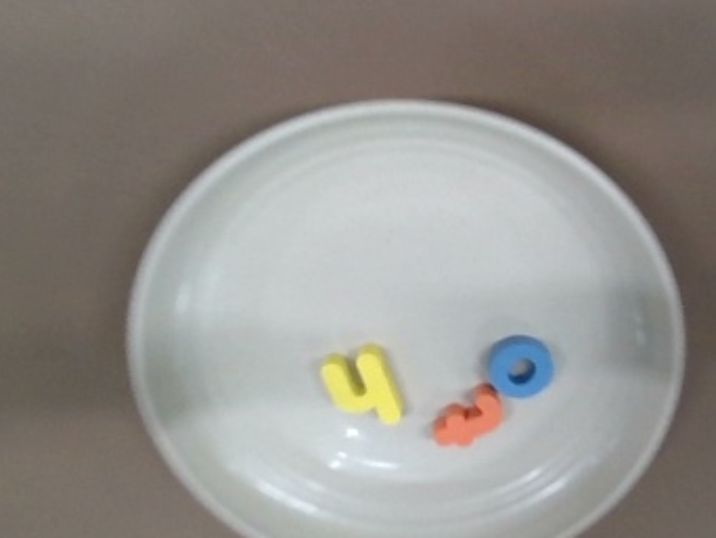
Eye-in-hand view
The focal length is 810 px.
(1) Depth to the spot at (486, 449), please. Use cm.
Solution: I'd estimate 33 centimetres.
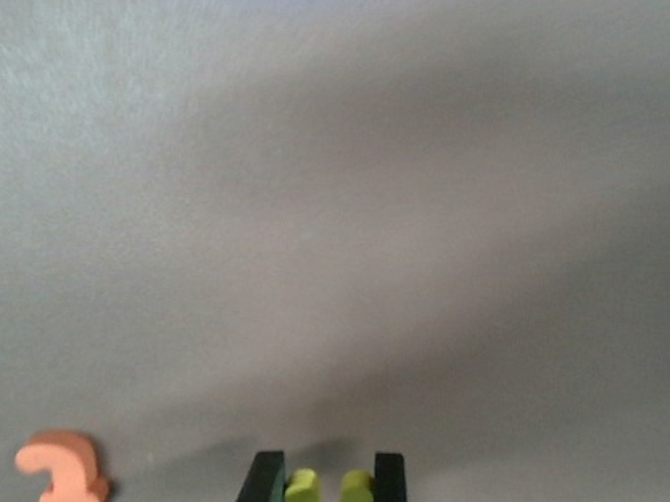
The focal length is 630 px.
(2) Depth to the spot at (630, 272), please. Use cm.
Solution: I'd estimate 16 centimetres.
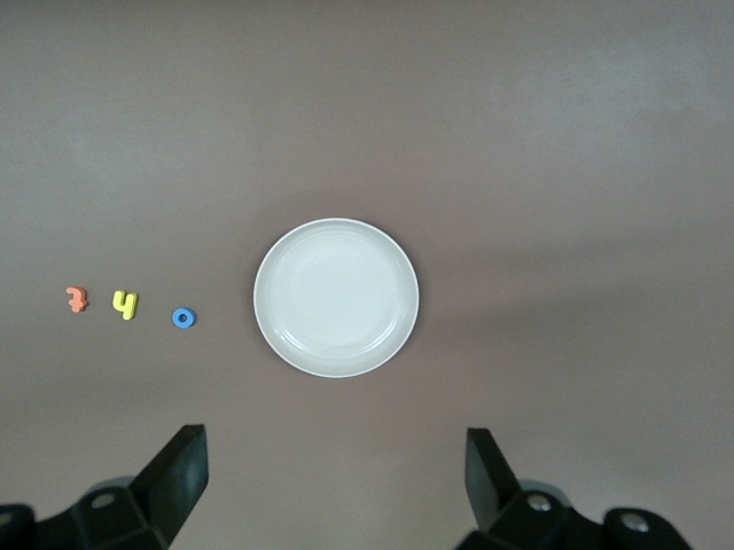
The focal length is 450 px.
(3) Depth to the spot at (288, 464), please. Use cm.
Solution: I'd estimate 60 centimetres.
